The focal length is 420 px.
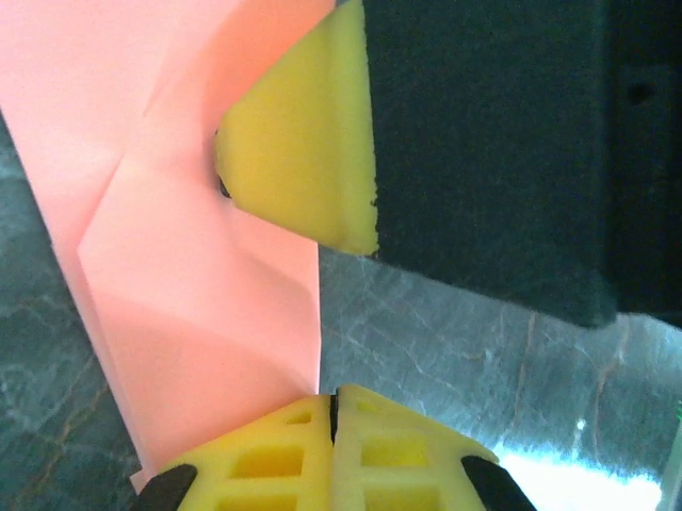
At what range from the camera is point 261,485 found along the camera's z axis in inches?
2.31

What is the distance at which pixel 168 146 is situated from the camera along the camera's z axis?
0.258 feet

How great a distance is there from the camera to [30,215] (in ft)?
0.221

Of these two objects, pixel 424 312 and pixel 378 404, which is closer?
pixel 378 404

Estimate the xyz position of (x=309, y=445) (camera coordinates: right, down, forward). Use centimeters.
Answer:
(-0.4, 3.1, 6.8)

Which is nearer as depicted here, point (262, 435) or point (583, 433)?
point (262, 435)

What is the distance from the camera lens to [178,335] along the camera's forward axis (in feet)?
0.257

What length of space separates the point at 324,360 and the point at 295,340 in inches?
0.40

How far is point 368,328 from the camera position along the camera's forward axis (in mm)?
107

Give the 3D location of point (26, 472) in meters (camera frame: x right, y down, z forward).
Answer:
(-0.048, 0.034, 0.065)

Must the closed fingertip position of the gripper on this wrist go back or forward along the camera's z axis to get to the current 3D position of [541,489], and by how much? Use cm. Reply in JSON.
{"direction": "forward", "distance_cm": 5.5}

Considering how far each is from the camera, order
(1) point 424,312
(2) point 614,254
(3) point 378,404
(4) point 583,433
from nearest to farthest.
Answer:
(2) point 614,254
(3) point 378,404
(1) point 424,312
(4) point 583,433

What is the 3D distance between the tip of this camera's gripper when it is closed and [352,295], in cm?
2.8

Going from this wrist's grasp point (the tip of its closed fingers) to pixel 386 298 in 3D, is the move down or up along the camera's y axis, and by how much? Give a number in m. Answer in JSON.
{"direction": "up", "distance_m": 0.023}

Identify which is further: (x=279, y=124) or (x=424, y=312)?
(x=424, y=312)

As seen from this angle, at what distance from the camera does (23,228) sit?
0.067 m

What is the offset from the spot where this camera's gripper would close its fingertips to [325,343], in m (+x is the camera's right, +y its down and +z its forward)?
(-0.004, -0.014, 0.006)

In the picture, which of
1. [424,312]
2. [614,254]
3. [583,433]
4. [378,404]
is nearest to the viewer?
[614,254]

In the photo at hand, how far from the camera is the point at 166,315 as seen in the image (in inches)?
3.05

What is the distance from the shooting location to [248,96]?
69 mm

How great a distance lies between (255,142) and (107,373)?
0.155ft

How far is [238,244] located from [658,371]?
0.803ft

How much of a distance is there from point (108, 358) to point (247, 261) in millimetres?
31

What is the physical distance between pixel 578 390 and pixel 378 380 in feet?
0.360

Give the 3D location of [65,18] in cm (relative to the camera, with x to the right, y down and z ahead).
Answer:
(-4.5, -4.0, 7.0)

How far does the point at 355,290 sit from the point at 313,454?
4.7 centimetres

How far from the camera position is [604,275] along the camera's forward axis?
0.055 meters
